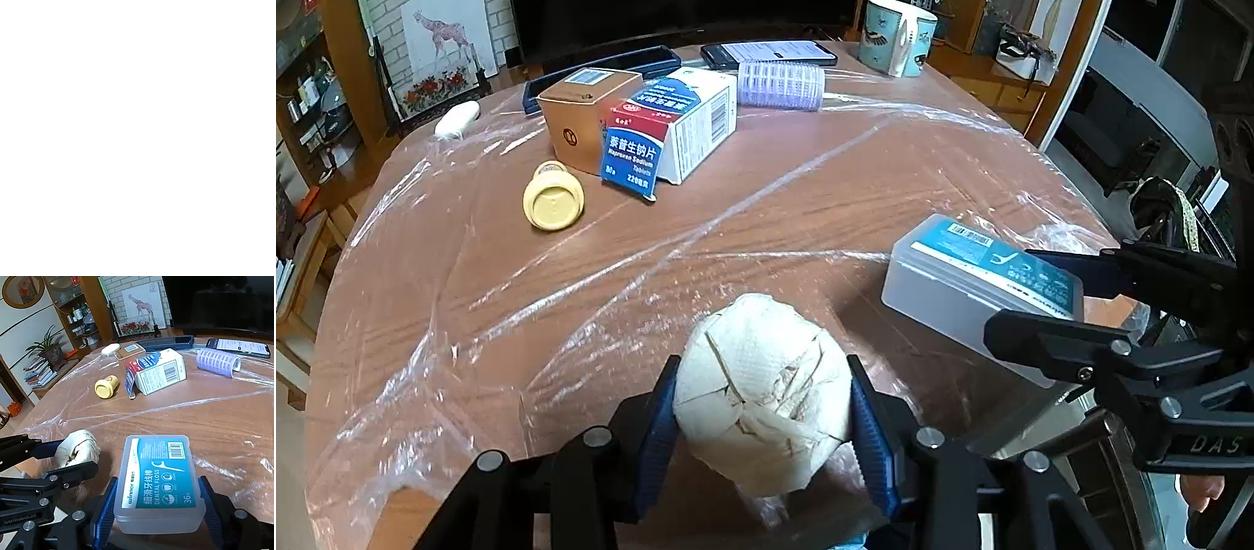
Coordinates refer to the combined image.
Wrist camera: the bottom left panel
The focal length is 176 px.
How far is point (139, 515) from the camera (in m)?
0.09
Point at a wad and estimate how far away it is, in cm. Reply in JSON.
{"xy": [79, 447], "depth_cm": 16.2}
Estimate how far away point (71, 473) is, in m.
0.14
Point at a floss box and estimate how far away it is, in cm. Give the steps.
Pixel: (159, 475)
Endpoints: (118, 484), (198, 484)
Apparent span = 198 - 118 = 80 px
Physical span ~ 5.1 cm
Distance from the camera = focal length * physical span / apparent span = 176 * 5.1 / 80 = 11.2 cm
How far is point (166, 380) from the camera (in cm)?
27.3
